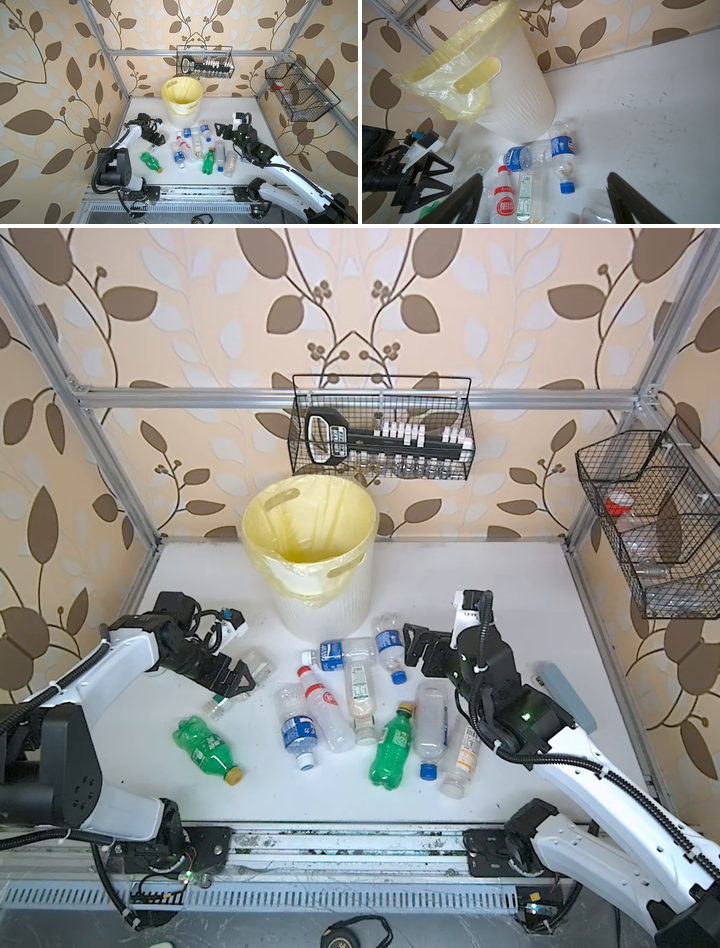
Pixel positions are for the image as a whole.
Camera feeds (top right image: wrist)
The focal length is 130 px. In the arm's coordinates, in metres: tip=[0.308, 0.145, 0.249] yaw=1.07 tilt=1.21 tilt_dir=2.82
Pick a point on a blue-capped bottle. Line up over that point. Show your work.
Blue-capped bottle: at (562, 155)
Going straight down, the gripper lands at: (593, 209)
Error right in the image ≈ -0.037 m
Error up in the image ≈ 0.092 m
Image right, in the arm's axes = (cos(yaw), sin(yaw)) = (cos(1.07), sin(1.07)) = (0.480, 0.877)
Image up, in the arm's axes = (-sin(yaw), cos(yaw)) = (-0.877, 0.480)
Move = error right × image right + error up × image up = -0.037 × (0.480, 0.877) + 0.092 × (-0.877, 0.480) = (-0.098, 0.012) m
Target = tip + move = (0.308, 0.145) + (-0.098, 0.012) = (0.210, 0.157) m
Length of the move = √((-0.098)² + 0.012²) = 0.099 m
Lined up already (within 0.02 m)? 0.099 ≥ 0.02, so no
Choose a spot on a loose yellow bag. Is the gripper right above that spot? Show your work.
Loose yellow bag: at (443, 77)
Going straight down, the gripper lands at: (593, 209)
Error right in the image ≈ -0.146 m
Error up in the image ≈ 0.136 m
Image right, in the arm's axes = (cos(yaw), sin(yaw)) = (cos(1.07), sin(1.07)) = (0.480, 0.877)
Image up, in the arm's axes = (-sin(yaw), cos(yaw)) = (-0.877, 0.480)
Move = error right × image right + error up × image up = -0.146 × (0.480, 0.877) + 0.136 × (-0.877, 0.480) = (-0.189, -0.063) m
Target = tip + move = (0.308, 0.145) + (-0.189, -0.063) = (0.119, 0.082) m
Length of the move = √((-0.189)² + (-0.063)²) = 0.199 m
Lined up (within 0.02 m)? 0.199 ≥ 0.02, so no
